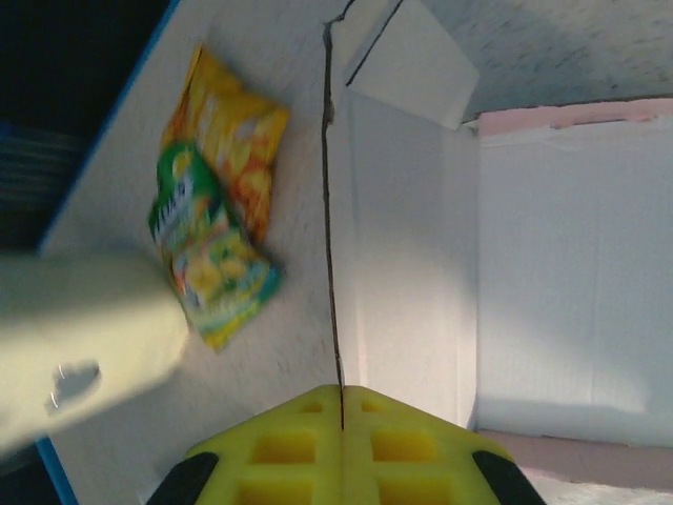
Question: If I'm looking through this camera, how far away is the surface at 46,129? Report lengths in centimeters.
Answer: 46.3 centimeters

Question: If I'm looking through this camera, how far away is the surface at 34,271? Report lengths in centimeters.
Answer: 34.1 centimeters

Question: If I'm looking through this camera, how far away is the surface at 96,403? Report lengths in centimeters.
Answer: 37.9 centimeters

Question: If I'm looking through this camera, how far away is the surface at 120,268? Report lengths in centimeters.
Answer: 40.6 centimeters

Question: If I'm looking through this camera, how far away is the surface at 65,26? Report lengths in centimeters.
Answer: 39.0 centimeters

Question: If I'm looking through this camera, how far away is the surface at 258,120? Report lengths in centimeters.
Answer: 33.0 centimeters

